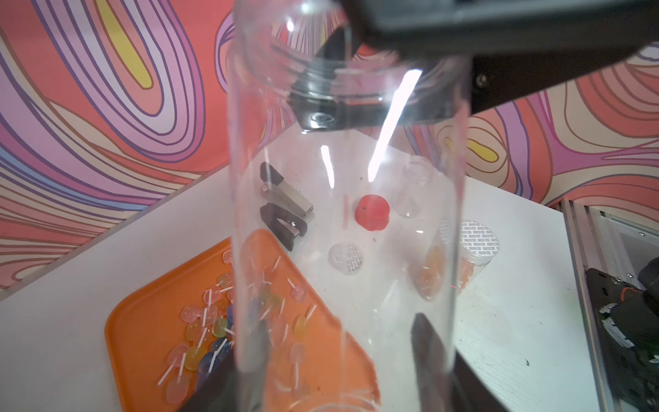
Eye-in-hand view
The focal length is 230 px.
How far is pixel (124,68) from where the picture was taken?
around 36.6 centimetres
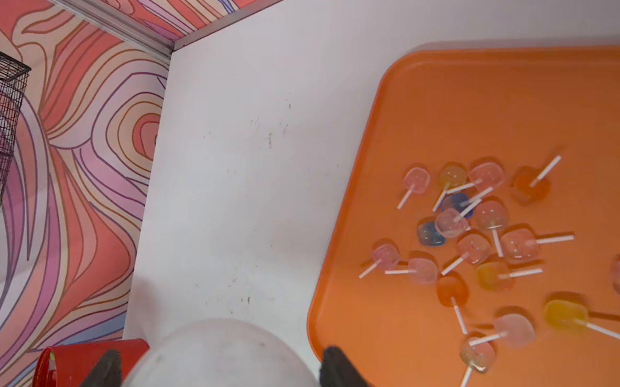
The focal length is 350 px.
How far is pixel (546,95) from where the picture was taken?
around 33.3 centimetres
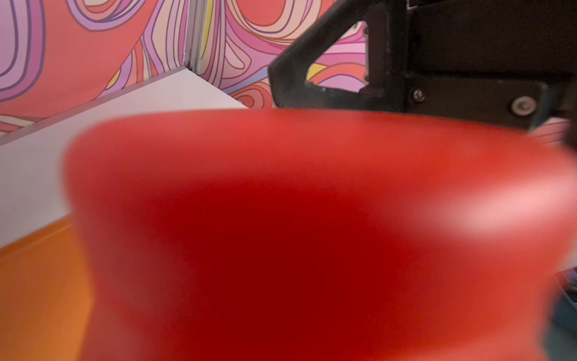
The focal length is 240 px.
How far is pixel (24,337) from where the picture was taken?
around 23.4 centimetres
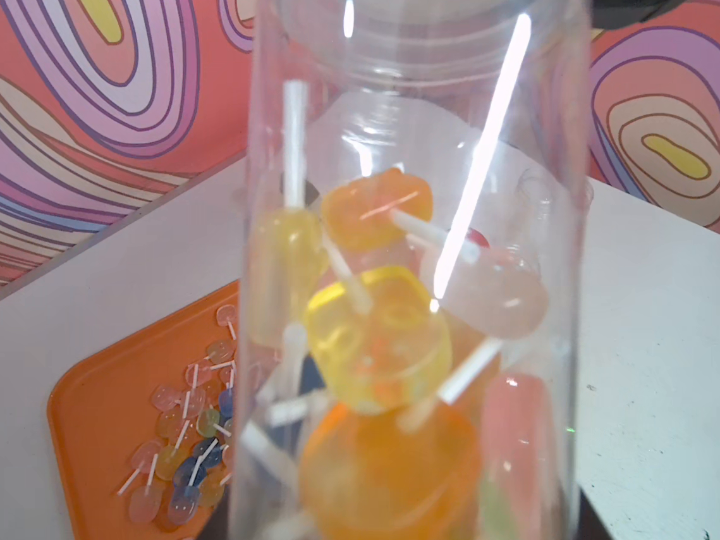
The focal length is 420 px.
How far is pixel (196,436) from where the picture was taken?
around 36.9 centimetres
